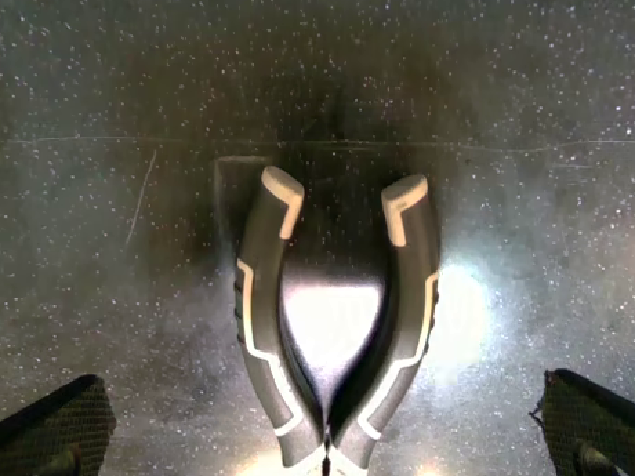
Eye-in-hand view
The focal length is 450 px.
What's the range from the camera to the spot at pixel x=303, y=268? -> Approximately 5.3 in.
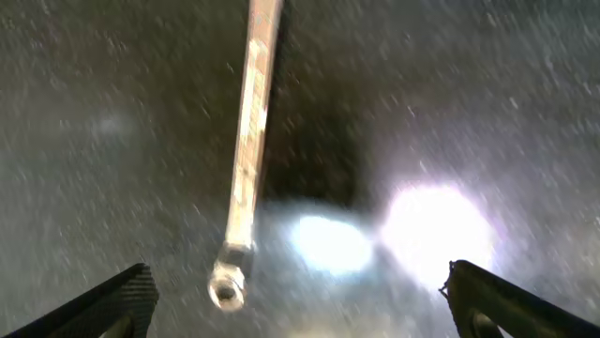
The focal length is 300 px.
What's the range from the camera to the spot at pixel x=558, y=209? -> Approximately 5.9 in.
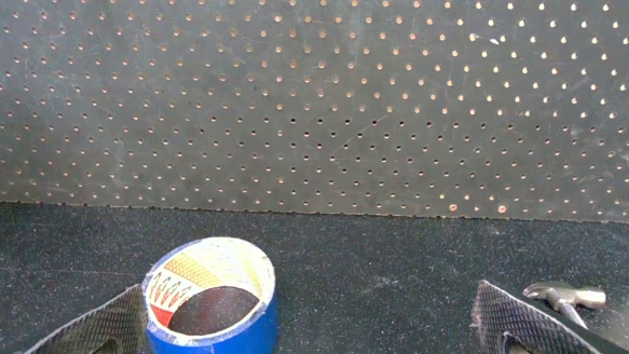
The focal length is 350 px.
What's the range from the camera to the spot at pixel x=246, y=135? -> Approximately 13.6 in.
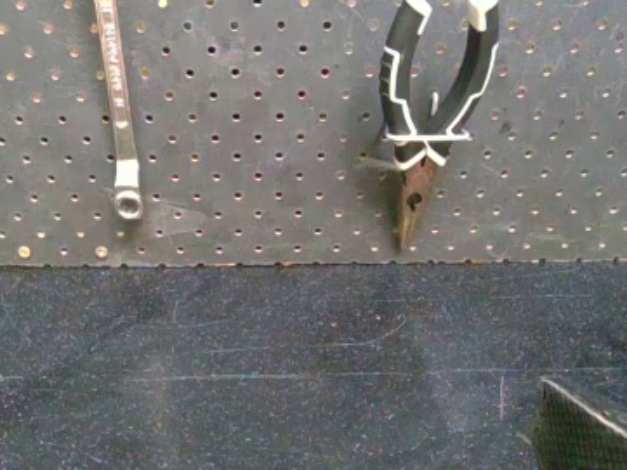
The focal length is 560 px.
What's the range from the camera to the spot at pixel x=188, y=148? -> Approximately 13.2 in.
